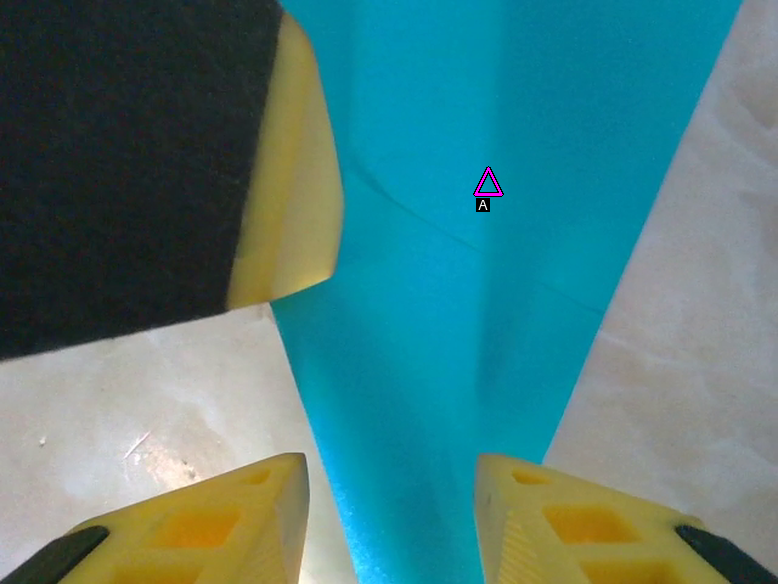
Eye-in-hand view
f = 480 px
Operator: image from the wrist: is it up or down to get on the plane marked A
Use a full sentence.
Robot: To aim directly at the plane marked A, the end effector must shift, in its own camera frame, up.
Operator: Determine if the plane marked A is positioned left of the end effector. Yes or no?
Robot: No
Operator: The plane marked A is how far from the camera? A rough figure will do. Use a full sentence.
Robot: The z-distance from the camera to the plane marked A is 0.12 metres.
